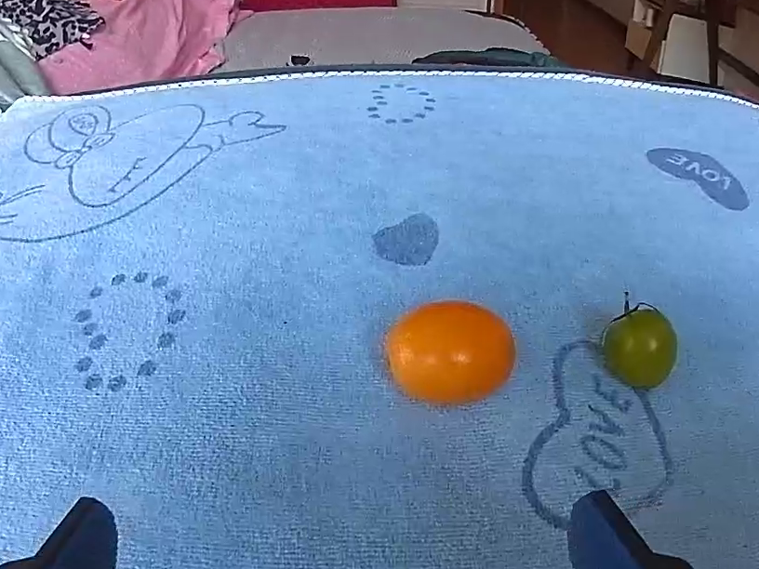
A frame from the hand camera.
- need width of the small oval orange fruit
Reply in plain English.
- Around 4.4 cm across.
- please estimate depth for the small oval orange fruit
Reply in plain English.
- Roughly 18.5 cm.
